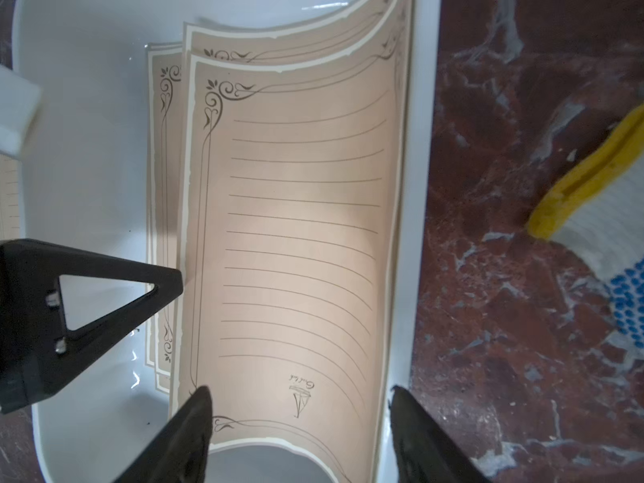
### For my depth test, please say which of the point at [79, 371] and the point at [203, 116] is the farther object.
The point at [203, 116].

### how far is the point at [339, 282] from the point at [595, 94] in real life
0.155 meters.

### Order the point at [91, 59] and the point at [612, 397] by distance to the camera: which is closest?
The point at [612, 397].

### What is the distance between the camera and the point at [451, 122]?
0.162 meters.

